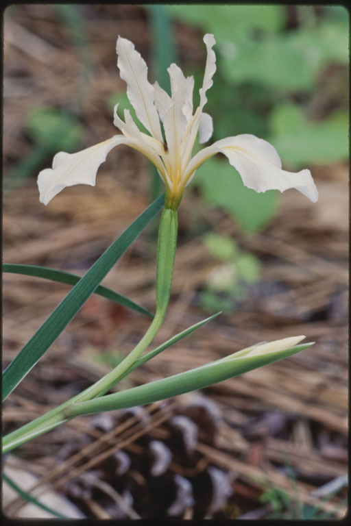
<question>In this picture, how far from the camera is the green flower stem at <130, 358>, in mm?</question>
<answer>Approximately 234 mm</answer>
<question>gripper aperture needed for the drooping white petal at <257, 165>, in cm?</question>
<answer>Approximately 1.5 cm</answer>
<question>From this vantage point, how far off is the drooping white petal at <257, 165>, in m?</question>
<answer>Approximately 0.240 m</answer>
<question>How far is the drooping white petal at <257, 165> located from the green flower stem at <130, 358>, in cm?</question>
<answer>Approximately 6.8 cm</answer>
